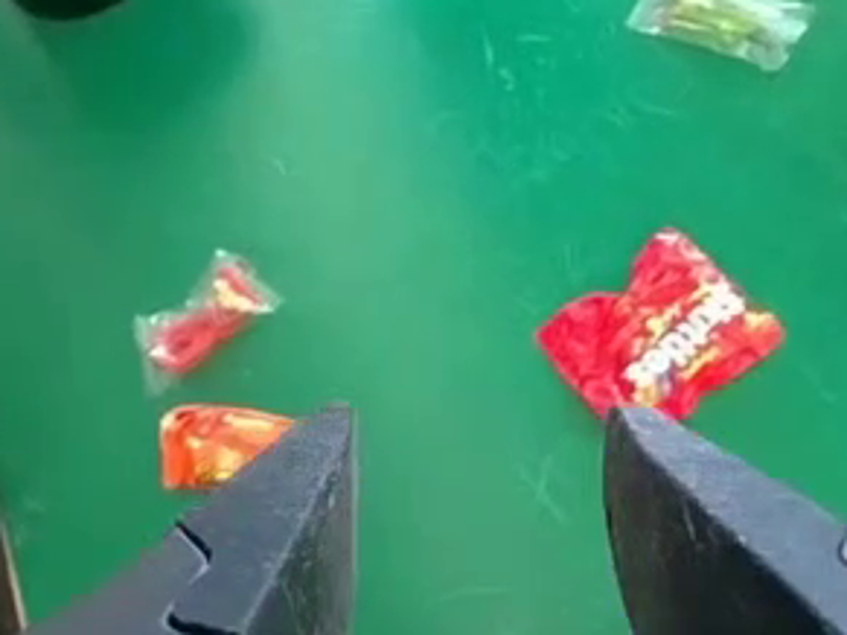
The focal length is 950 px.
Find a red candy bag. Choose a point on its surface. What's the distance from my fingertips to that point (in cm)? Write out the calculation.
Where the fingertips would meet: pixel (503, 458), depth ≈ 10.9 cm
Red candy bag: pixel (647, 345), depth ≈ 38.9 cm
Ahead = object depth - fingertip depth = 38.9 - 10.9 = 28.0 cm
Right of the fingertips ≈ 8.6 cm
Down from the fingertips ≈ 0.2 cm
Total distance = √(ahead² + right² + down²) = √(28.0² + 8.6² + 0.2²) = 29.3 cm
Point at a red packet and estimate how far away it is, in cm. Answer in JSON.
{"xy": [216, 435], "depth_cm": 41.2}
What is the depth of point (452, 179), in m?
0.454
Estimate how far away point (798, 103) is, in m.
0.429
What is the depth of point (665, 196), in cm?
42.5
